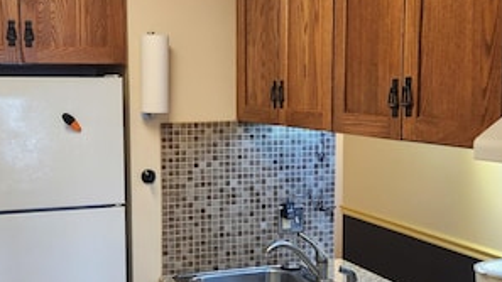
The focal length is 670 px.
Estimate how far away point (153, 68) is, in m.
2.59
